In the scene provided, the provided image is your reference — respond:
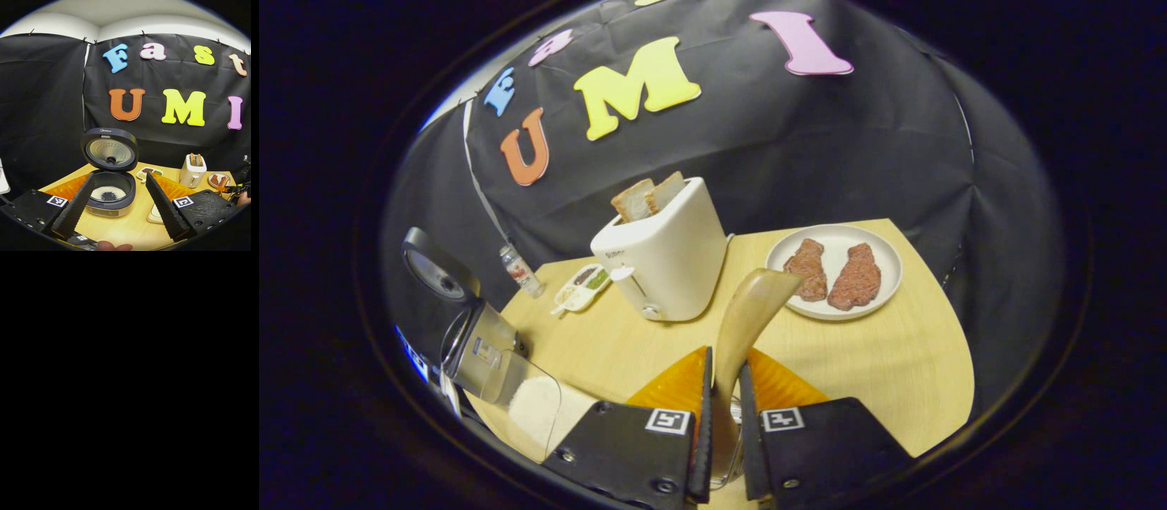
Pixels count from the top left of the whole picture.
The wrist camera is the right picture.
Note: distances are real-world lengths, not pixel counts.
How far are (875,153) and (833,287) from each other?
0.417m

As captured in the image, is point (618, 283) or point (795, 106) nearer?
point (618, 283)

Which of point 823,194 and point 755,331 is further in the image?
point 823,194

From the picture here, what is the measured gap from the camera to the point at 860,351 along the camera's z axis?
193 millimetres

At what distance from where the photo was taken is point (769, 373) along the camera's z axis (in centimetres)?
10.4

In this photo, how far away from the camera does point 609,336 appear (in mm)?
331

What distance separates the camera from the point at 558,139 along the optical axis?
0.487m

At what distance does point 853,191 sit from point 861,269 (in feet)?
1.027

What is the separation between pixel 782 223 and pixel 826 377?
456mm

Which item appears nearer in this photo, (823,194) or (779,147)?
(779,147)

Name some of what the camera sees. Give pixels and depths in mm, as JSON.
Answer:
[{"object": "wooden spoon", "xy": [748, 311], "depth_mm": 97}, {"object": "toaster", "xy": [660, 257], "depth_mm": 257}]

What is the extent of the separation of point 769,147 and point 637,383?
56.4 centimetres

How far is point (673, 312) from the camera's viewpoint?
1.008 feet

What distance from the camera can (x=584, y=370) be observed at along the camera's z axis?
276 millimetres

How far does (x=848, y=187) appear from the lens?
460 mm

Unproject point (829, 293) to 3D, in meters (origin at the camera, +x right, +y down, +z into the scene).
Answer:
(0.152, 0.050, 0.274)

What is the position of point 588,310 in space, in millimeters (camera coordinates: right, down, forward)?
(-269, 120, 410)

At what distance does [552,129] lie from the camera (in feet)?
1.515
